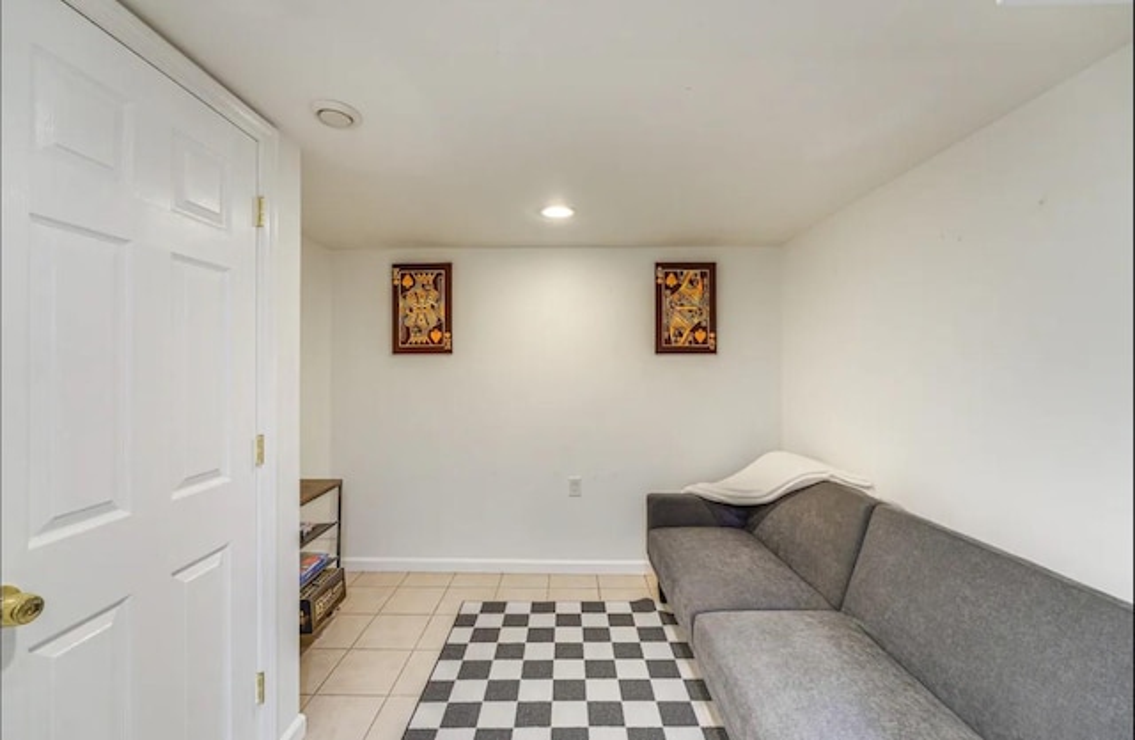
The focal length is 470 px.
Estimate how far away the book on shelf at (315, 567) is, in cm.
212.3
